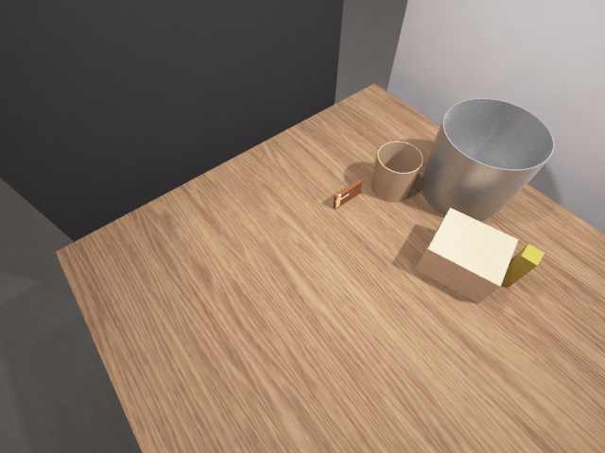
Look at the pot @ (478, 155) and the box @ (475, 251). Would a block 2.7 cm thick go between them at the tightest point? yes
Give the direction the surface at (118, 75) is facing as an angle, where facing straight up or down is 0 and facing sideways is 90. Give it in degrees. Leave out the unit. 90
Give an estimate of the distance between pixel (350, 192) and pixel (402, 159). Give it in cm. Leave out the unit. 16.5
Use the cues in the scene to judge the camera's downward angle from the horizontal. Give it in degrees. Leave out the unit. 57
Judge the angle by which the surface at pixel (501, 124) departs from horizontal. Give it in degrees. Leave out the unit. 89
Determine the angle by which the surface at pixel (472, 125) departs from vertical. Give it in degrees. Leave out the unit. 1
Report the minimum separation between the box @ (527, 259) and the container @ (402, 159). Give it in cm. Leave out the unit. 26.8
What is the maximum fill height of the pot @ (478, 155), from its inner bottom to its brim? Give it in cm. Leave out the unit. 19.5
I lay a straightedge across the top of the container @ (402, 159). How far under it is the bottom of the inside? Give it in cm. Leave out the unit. 10.8
